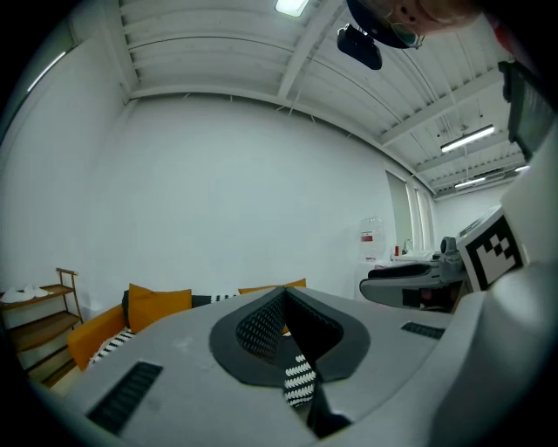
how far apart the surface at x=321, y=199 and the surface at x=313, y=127 988 mm
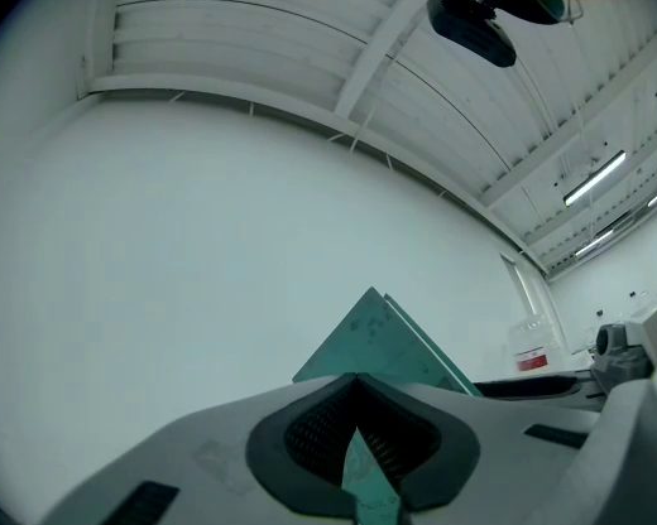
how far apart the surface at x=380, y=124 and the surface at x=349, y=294 1357 mm
